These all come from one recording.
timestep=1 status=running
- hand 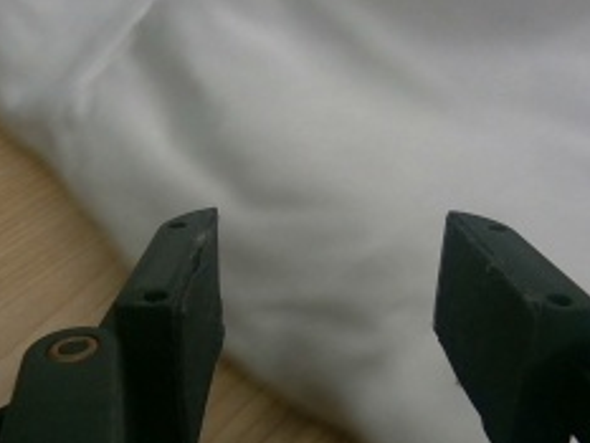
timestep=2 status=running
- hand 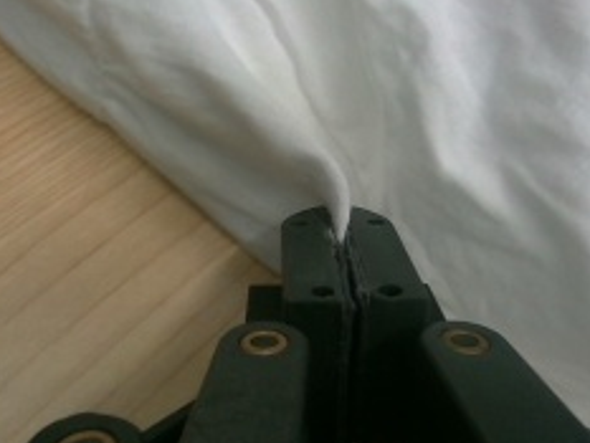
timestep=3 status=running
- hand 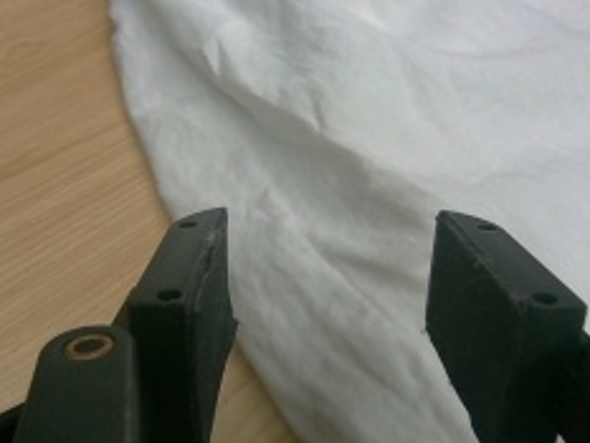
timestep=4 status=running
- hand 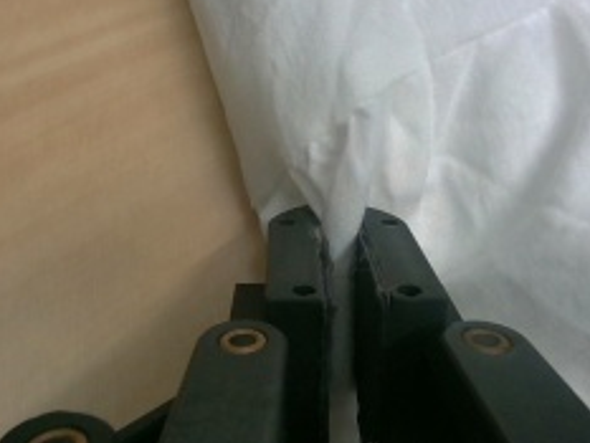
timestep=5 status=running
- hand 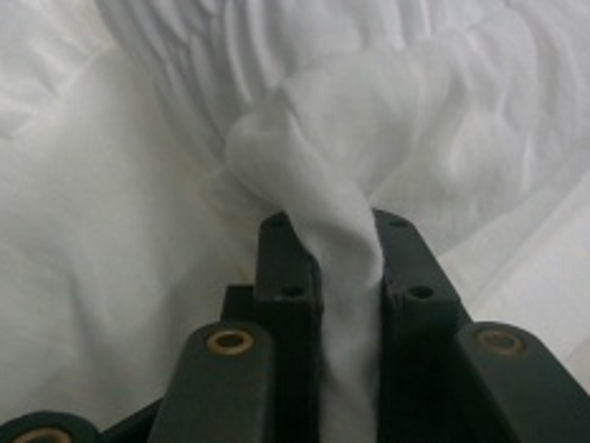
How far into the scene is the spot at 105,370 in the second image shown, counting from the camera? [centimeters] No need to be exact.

11 cm

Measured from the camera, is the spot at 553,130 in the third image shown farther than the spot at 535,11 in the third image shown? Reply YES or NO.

NO

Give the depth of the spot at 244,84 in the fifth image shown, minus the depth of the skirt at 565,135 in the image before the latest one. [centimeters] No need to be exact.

-2 cm

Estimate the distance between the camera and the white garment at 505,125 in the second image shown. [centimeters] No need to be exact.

13 cm

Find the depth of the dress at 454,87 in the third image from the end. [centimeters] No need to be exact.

22 cm

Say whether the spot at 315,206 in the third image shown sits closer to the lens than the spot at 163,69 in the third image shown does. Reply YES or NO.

YES

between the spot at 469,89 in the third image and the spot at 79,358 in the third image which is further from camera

the spot at 469,89 in the third image

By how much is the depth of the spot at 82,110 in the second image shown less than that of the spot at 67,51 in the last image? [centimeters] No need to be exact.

5 cm

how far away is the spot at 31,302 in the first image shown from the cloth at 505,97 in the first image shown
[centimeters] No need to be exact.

18 cm

